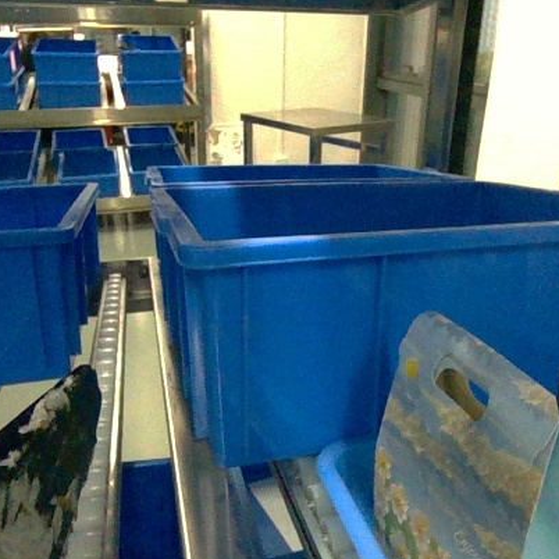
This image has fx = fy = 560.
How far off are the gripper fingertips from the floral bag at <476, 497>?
7.9 in.
